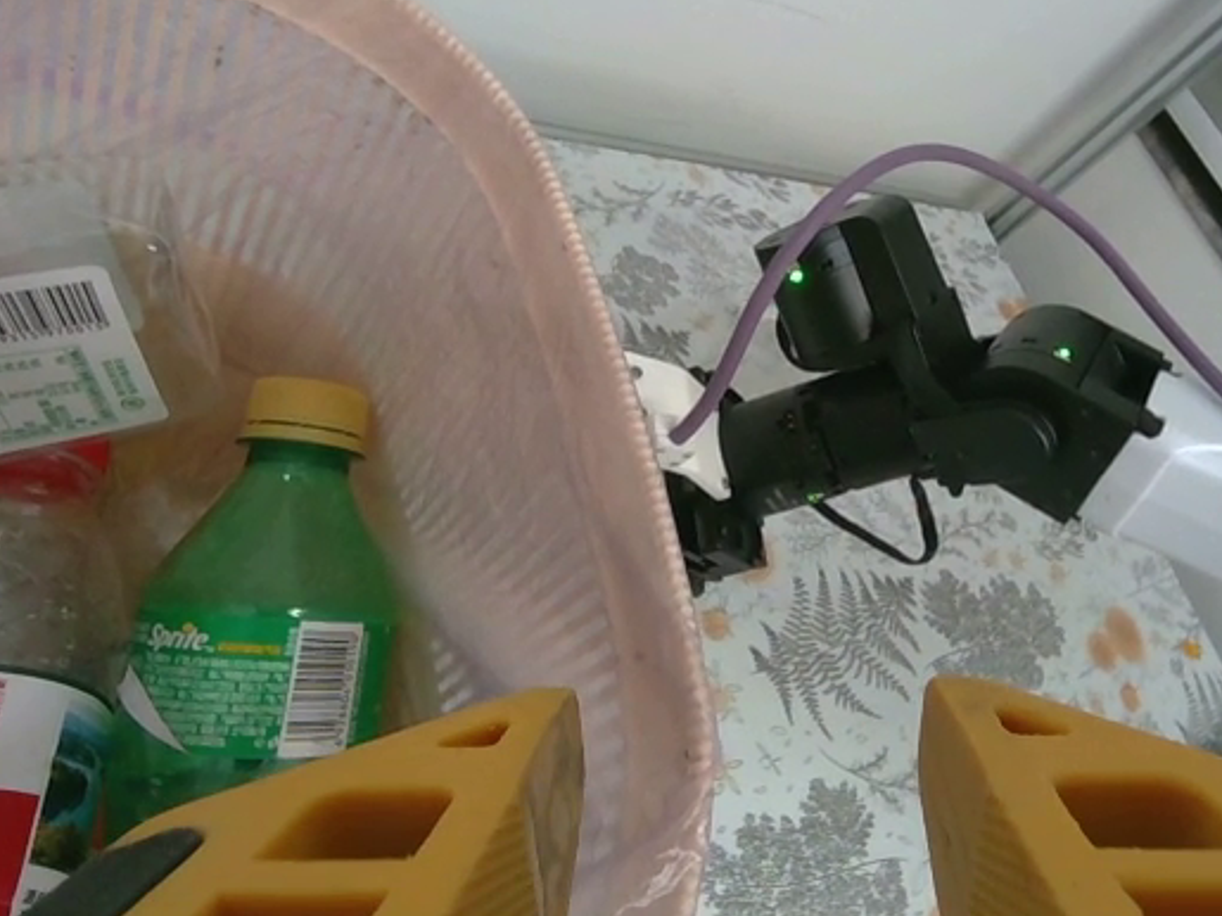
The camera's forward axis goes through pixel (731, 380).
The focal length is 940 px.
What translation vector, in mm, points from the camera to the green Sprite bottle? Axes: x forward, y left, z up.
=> (221, 110, -55)
